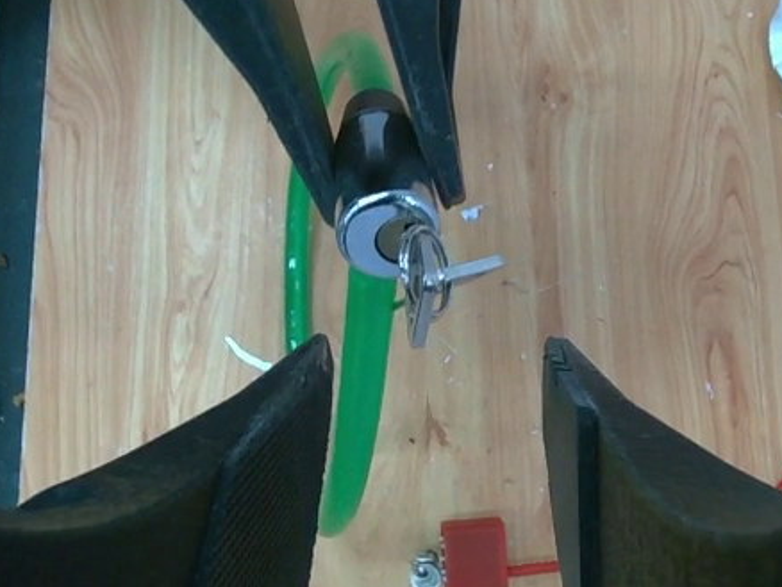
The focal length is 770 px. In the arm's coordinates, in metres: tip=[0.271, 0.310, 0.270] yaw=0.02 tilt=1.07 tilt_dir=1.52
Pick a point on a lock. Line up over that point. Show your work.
Lock: pixel (386, 197)
Spot straight below the gripper: (397, 389)
Gap right in the image ≈ -0.011 m
Gap up in the image ≈ 0.031 m
Image right, in the arm's axes = (cos(yaw), sin(yaw)) = (cos(0.02), sin(0.02)) = (1.000, 0.020)
Image up, in the arm's axes = (-sin(yaw), cos(yaw)) = (-0.020, 1.000)
Move = gap right · image right + gap up · image up = -0.011 · (1.000, 0.020) + 0.031 · (-0.020, 1.000) = (-0.012, 0.031) m
New position = tip + move = (0.271, 0.310) + (-0.012, 0.031) = (0.259, 0.341) m
Length of the move = √((-0.012)² + 0.031²) = 0.033 m
Lined up already (within 0.02 m)? 0.033 ≥ 0.02, so no
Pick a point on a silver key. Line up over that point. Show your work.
Silver key: pixel (429, 564)
Spot straight below the gripper: (397, 389)
Gap right in the image ≈ 0.017 m
Gap up in the image ≈ -0.086 m
Image right, in the arm's axes = (cos(yaw), sin(yaw)) = (cos(0.02), sin(0.02)) = (1.000, 0.020)
Image up, in the arm's axes = (-sin(yaw), cos(yaw)) = (-0.020, 1.000)
Move = gap right · image right + gap up · image up = 0.017 · (1.000, 0.020) + (-0.086) · (-0.020, 1.000) = (0.019, -0.086) m
New position = tip + move = (0.271, 0.310) + (0.019, -0.086) = (0.290, 0.224) m
Length of the move = √(0.019² + (-0.086)²) = 0.088 m
Lined up already (within 0.02 m)? 0.088 ≥ 0.02, so no
